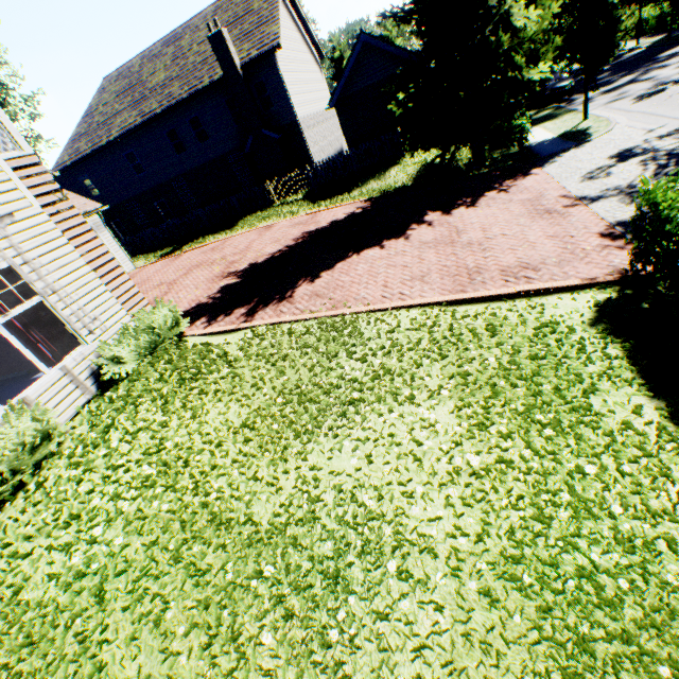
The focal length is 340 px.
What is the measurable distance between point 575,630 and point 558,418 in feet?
7.13

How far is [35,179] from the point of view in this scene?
7312 mm

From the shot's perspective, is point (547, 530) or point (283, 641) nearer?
point (283, 641)

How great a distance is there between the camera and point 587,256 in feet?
23.8

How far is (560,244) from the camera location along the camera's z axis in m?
7.92

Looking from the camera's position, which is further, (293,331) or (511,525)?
(293,331)

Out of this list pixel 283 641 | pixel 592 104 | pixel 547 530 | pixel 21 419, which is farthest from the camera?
pixel 592 104

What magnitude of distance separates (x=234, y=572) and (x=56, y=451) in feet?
13.6

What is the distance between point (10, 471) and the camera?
523cm

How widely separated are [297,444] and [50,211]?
25.0 feet

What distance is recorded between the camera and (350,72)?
61.5ft

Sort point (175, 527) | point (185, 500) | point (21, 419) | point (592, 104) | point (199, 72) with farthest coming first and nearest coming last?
point (199, 72), point (592, 104), point (21, 419), point (185, 500), point (175, 527)

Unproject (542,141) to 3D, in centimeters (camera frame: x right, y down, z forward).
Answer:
(923, -899, 1542)

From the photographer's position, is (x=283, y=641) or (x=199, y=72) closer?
(x=283, y=641)

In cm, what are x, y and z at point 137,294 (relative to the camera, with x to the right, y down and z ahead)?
(-541, -121, 909)

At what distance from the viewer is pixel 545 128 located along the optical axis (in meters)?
17.0

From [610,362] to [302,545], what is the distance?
15.6 feet

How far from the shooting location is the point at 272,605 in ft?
11.0

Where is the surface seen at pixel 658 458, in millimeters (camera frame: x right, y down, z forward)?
(3367, 1261, 3586)

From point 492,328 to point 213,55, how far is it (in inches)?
976

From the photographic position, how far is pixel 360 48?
17656mm

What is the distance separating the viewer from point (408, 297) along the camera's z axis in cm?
767

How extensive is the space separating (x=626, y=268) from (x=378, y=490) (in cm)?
649
